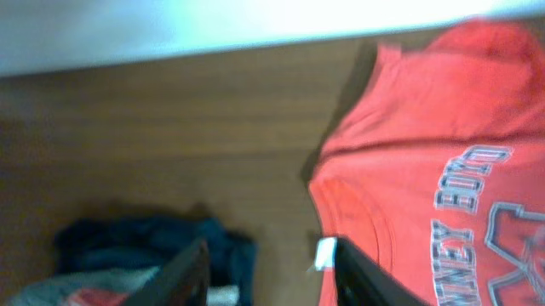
**Could the gripper sweep through the whole right half of the photo and hit the navy garment at column 128, row 243?**
no

**Would the fabric at column 428, row 181 have to move leftward in the picture to reach its centre?**
yes

